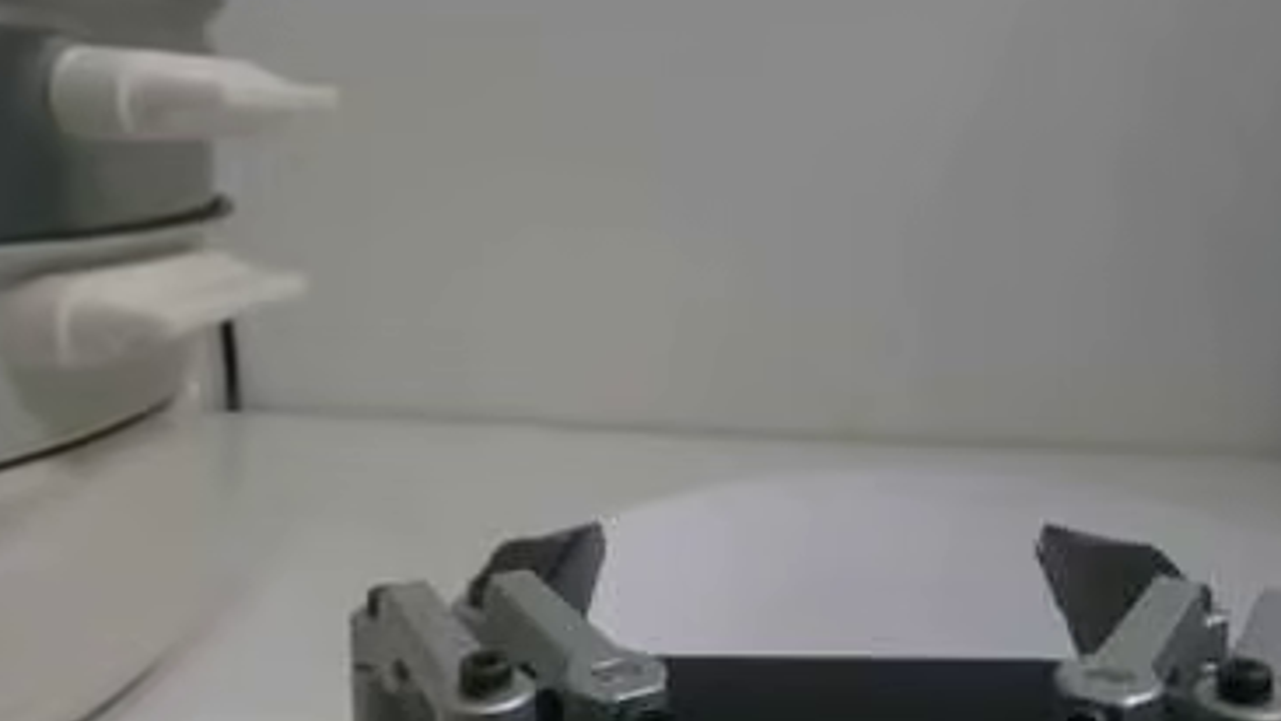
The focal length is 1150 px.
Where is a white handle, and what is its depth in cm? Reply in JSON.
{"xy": [96, 316], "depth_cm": 29.1}
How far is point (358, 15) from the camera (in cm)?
63.2
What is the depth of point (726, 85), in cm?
63.7
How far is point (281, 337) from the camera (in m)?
0.659
